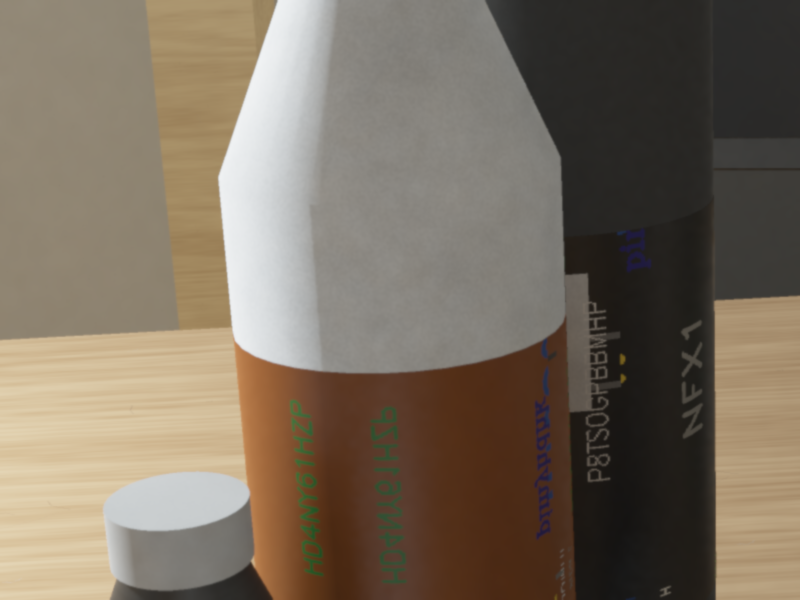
The point at x=771, y=250 sits 1648 millimetres from the camera.
The point at x=119, y=593 sits 339 millimetres from the camera.
The point at x=617, y=9 sits 407 millimetres from the camera.
The point at x=287, y=590 sits 371 millimetres from the camera.
